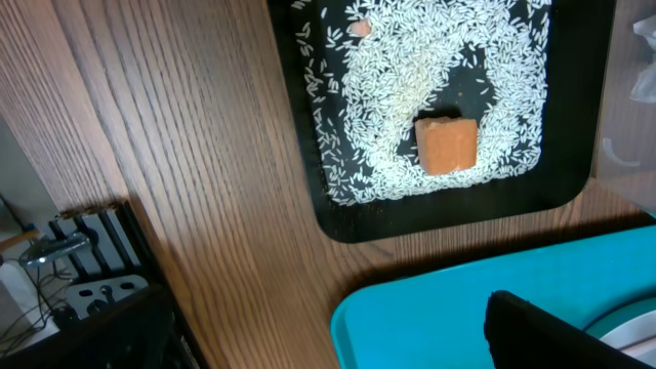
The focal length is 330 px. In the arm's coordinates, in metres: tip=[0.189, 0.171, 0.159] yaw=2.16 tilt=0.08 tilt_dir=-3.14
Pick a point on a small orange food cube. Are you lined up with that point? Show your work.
Small orange food cube: pixel (447, 134)
Going straight down, the gripper lands at: (319, 146)
Gap right in the picture ≈ 0.085 m
Gap up in the picture ≈ 0.014 m
Picture right, in the arm's axes = (cos(yaw), sin(yaw)) = (cos(2.16), sin(2.16)) = (-0.556, 0.831)
Picture up, in the arm's axes = (-sin(yaw), cos(yaw)) = (-0.831, -0.556)
Move = gap right × picture right + gap up × picture up = 0.085 × (-0.556, 0.831) + 0.014 × (-0.831, -0.556) = (-0.059, 0.063) m
Target = tip + move = (0.189, 0.171) + (-0.059, 0.063) = (0.130, 0.234) m
Distance to move = √((-0.059)² + 0.063²) = 0.086 m
Lined up (within 0.02 m)? 0.086 ≥ 0.02, so no
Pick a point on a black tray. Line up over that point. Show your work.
Black tray: pixel (536, 191)
Going straight down, the gripper lands at: (319, 146)
Gap right in the picture ≈ 0.172 m
Gap up in the picture ≈ -0.036 m
Picture right, in the arm's axes = (cos(yaw), sin(yaw)) = (cos(2.16), sin(2.16)) = (-0.556, 0.831)
Picture up, in the arm's axes = (-sin(yaw), cos(yaw)) = (-0.831, -0.556)
Move = gap right × picture right + gap up × picture up = 0.172 × (-0.556, 0.831) + (-0.036) × (-0.831, -0.556) = (-0.066, 0.163) m
Target = tip + move = (0.189, 0.171) + (-0.066, 0.163) = (0.123, 0.334) m
Distance to move = √((-0.066)² + 0.163²) = 0.176 m
Already lined up (within 0.02 m)? 0.176 ≥ 0.02, so no
